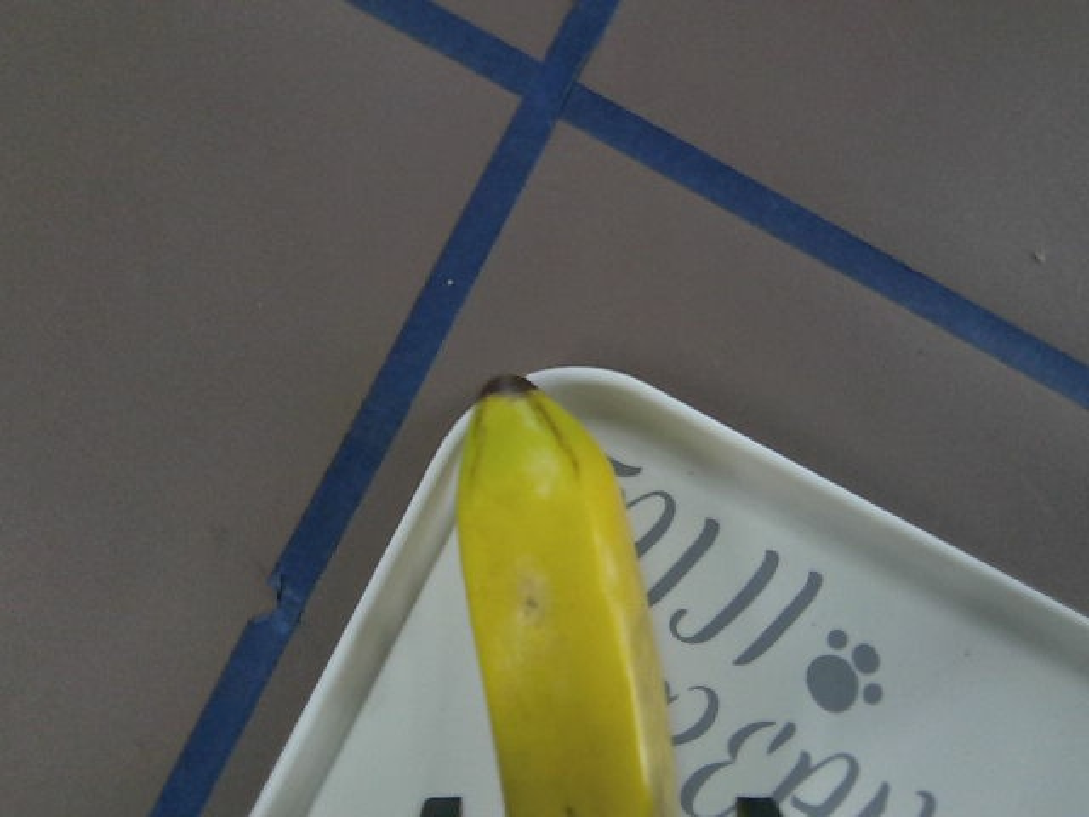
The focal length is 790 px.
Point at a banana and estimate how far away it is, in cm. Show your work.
Pixel: (550, 565)
Opposite edges: (470, 617), (642, 585)
Apparent span = sqrt((642 - 470)^2 + (617 - 585)^2) = 175 px
True span ≈ 3.5 cm
Distance = focal length * true span / apparent span = 790 * 3.5 / 175 = 15.8 cm
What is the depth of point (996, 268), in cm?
19.6
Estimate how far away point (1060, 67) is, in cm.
19.9
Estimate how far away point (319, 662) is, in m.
0.179
